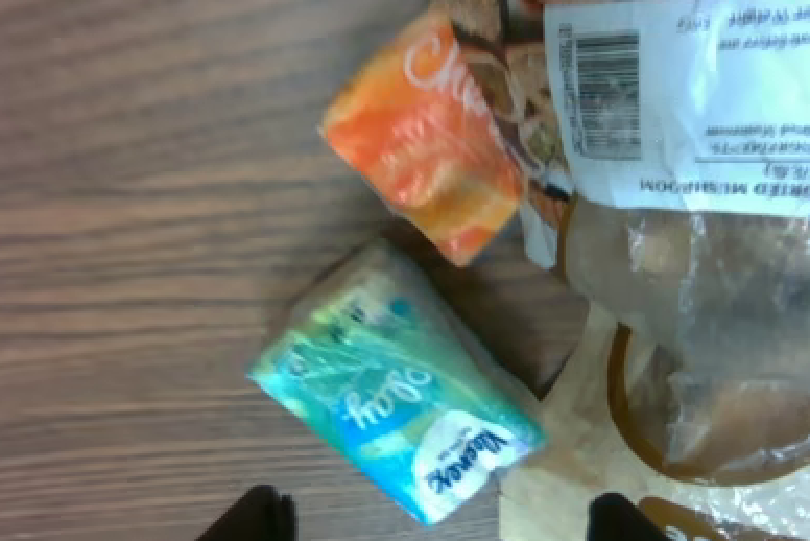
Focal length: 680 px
**Question:** Suppose the white label at 692,78 gets carried past the teal packet at 374,366 to its far side. Would it go left or right across the image?
(1) left
(2) right
**Answer:** (1) left

**Question:** Placing cropped thumbnails of the teal packet at 374,366 and the white label at 692,78 side by side in their original left-to-right order, which would be at the left end, the white label at 692,78 or the teal packet at 374,366?
(1) the teal packet
(2) the white label
**Answer:** (1) the teal packet

